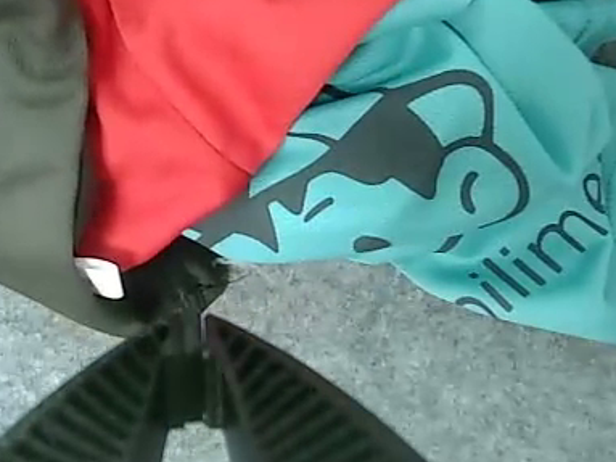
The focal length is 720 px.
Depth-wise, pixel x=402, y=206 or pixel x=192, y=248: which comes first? Pixel x=402, y=206
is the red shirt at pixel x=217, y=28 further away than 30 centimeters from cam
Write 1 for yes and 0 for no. 0
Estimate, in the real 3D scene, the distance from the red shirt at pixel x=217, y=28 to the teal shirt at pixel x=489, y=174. 7.7 centimeters
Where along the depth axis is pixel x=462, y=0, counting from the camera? 17.5 centimeters
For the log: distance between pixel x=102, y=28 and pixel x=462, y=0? 8.9 centimeters
